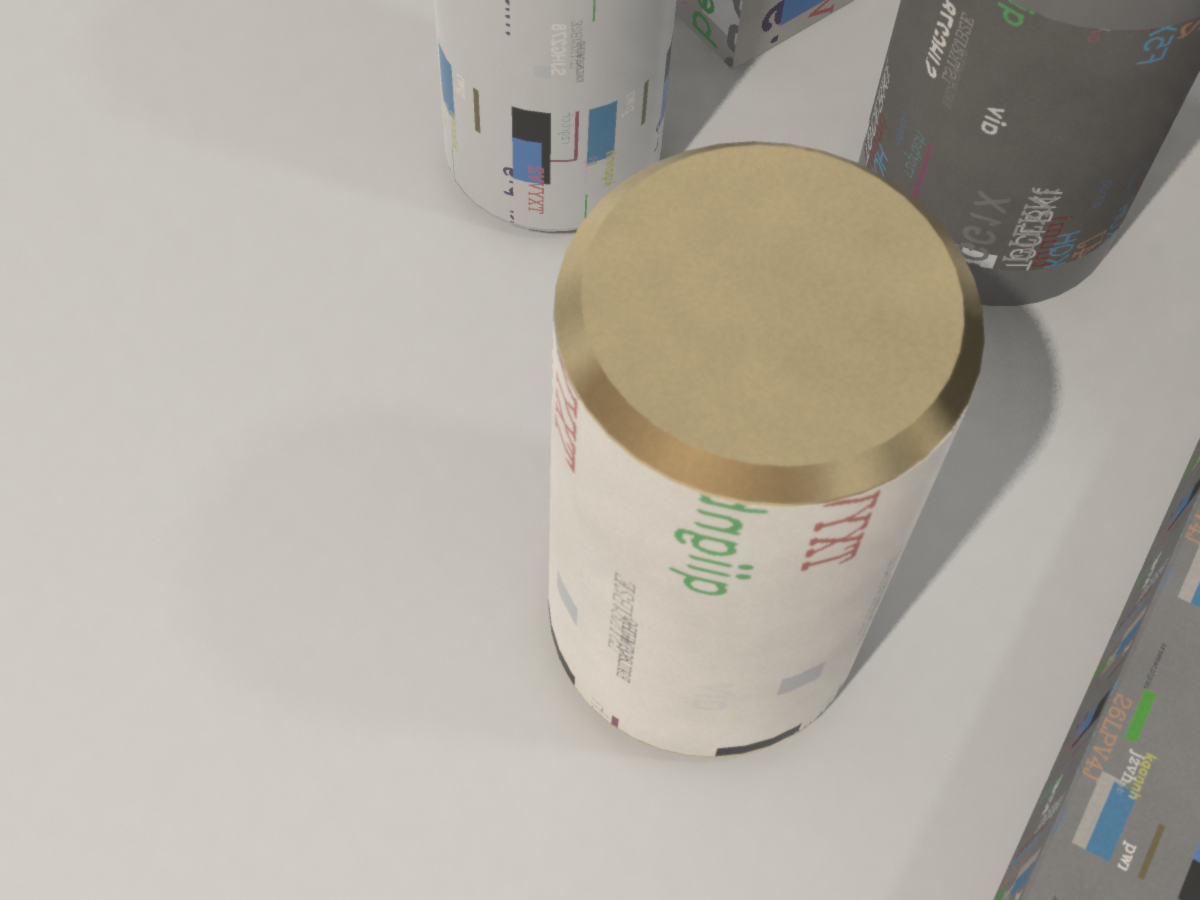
Tell me if the can near (744, 434) is farther away than the spot at (1164, 86). (yes/no) no
From this vantage point, how far off is the spot at (476, 163)? Roughly 0.393 metres from the viewpoint.
What's the distance between the can near (744, 434) and the spot at (1164, 86)? Somewhere around 0.151 metres.
If I'm looking through this camera, how far away is the spot at (53, 442)? Looks like 0.378 metres.
